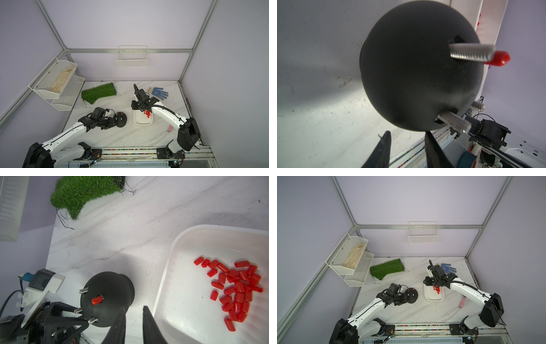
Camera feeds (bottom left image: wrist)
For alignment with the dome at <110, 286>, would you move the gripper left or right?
left
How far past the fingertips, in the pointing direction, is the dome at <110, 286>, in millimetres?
96 millimetres
